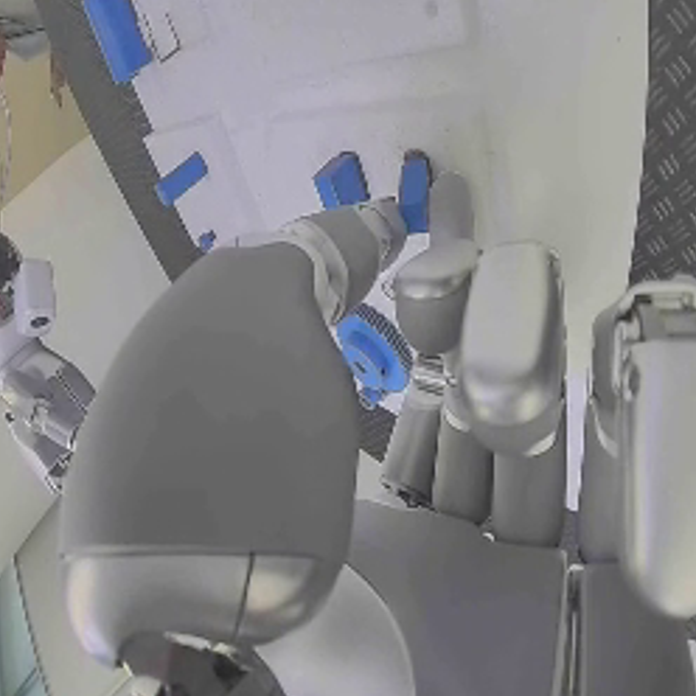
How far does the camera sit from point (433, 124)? about 4.7 in
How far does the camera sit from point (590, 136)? about 3.6 in
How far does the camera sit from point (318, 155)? about 6.7 in
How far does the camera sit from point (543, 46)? about 3.3 in
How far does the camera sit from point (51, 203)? about 45.5 in
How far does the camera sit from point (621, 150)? about 3.4 in
